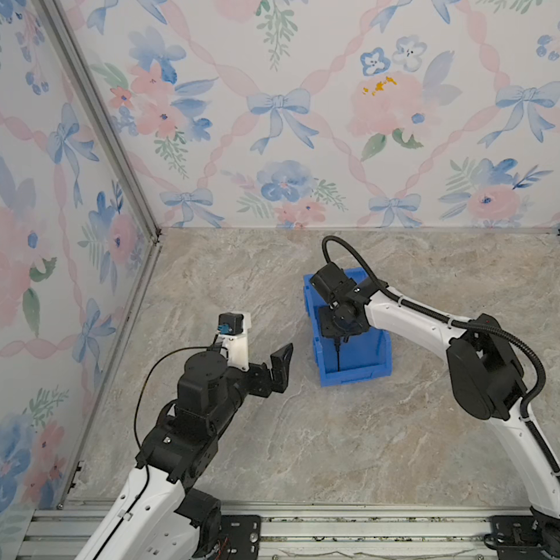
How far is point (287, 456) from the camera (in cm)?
84.9
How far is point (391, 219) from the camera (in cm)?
123.9
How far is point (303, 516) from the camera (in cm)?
79.0
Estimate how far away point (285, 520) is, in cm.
78.6
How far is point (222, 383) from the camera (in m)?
0.586
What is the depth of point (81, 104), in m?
0.925
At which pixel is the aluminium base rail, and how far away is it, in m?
(293, 538), 0.769 m
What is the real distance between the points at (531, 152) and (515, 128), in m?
0.085
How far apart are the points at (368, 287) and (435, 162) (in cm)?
49.4
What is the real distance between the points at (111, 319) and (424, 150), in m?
0.871
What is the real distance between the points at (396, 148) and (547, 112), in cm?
34.5
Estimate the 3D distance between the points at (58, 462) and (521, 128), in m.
1.224
